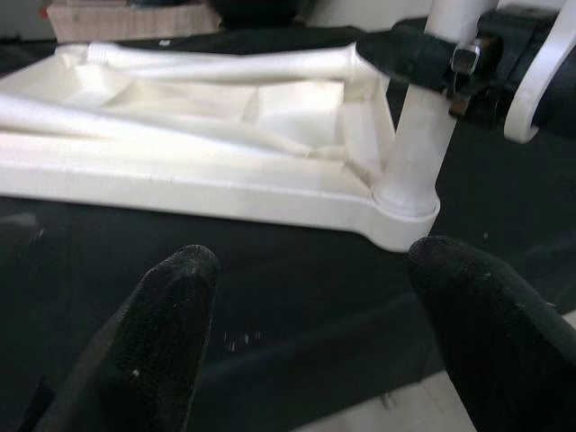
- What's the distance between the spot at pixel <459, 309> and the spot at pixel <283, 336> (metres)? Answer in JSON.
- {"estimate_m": 0.190}
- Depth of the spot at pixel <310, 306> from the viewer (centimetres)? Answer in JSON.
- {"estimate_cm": 27.0}
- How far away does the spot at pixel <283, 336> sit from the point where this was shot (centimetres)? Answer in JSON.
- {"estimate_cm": 25.2}
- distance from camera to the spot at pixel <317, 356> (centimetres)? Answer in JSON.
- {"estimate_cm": 25.7}
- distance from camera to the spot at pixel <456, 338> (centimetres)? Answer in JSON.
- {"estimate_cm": 7.8}
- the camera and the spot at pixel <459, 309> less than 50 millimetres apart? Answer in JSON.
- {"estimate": false}
